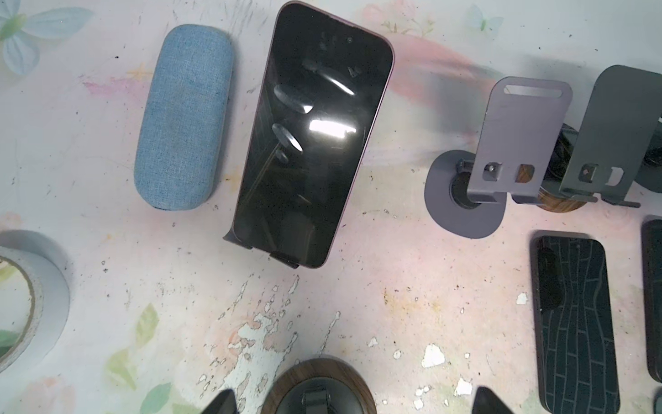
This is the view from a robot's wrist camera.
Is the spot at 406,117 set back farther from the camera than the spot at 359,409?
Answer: yes
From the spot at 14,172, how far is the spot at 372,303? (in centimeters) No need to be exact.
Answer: That's roughly 33 cm.
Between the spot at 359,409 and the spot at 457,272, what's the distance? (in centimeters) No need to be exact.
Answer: They're about 14 cm apart.
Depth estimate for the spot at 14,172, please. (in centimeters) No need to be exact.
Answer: Looks like 29 cm.
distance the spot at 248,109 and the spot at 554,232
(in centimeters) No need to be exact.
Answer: It's about 32 cm.
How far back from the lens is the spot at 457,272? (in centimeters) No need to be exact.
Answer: Looks like 28 cm.
